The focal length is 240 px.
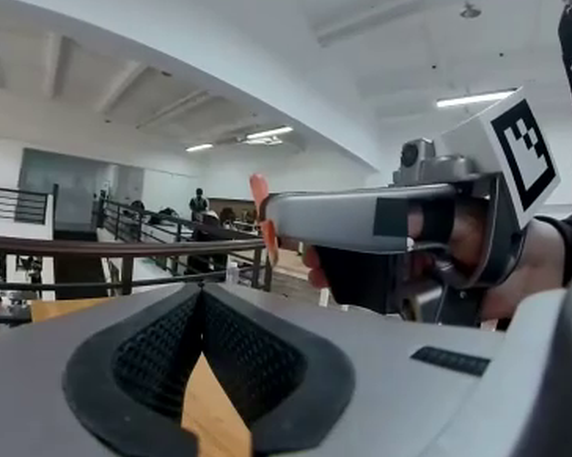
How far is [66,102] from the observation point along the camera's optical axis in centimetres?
334.0

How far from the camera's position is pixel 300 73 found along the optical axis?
6.739 feet

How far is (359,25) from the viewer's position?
2044 millimetres

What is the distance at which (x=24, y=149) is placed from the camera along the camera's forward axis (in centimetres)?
295.0

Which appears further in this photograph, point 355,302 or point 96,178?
point 96,178

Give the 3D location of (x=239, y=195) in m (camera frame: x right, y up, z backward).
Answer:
(-1.163, 0.829, -6.053)

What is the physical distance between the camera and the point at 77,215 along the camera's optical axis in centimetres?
437.7

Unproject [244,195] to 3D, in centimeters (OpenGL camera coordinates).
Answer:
(-102.9, 81.9, -599.3)

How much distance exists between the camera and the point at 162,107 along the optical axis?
4.144 metres

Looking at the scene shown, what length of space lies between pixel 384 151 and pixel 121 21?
4.540 meters

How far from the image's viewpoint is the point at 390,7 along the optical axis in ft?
5.859

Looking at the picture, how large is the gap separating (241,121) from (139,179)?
3.207 metres

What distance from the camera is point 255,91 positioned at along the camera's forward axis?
1498mm

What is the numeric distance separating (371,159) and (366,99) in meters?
1.021

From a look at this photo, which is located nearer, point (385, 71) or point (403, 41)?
point (403, 41)

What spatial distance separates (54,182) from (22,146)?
115.6 cm

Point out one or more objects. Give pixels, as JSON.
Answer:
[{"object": "orange shrimp", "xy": [260, 200]}]
